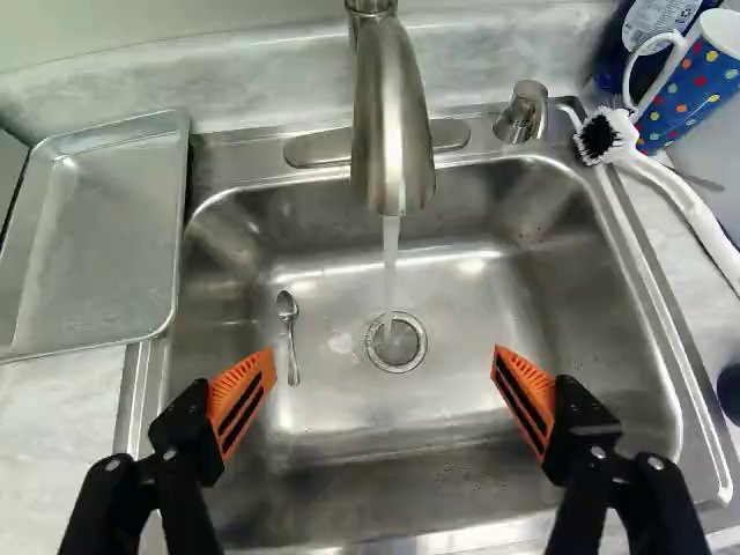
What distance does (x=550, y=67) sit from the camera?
1.293 feet

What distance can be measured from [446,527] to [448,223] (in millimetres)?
414

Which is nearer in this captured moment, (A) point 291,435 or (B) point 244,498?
(B) point 244,498

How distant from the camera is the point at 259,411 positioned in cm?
45.6

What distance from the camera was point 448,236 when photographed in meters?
0.518

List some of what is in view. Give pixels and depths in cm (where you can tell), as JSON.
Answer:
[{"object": "polka-dot mug", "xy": [696, 88]}, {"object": "faucet", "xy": [394, 127], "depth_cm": 14.6}, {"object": "sink", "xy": [451, 444], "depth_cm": 44.4}]

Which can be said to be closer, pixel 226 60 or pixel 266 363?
pixel 266 363

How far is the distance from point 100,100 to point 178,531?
0.527 meters

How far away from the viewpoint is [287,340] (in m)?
0.513

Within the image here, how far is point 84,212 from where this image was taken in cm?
36.0

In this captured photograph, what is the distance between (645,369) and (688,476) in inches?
4.22

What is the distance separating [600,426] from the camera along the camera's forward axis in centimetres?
10.5

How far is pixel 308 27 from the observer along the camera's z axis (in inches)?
12.95

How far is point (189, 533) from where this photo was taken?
0.261 ft

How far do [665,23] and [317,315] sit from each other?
24.20 inches

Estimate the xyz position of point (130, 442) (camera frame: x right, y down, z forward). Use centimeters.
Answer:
(-25.7, 15.8, 27.7)

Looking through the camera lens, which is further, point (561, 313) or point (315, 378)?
point (315, 378)

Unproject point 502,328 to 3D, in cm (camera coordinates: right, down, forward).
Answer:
(22.7, 7.6, 51.6)
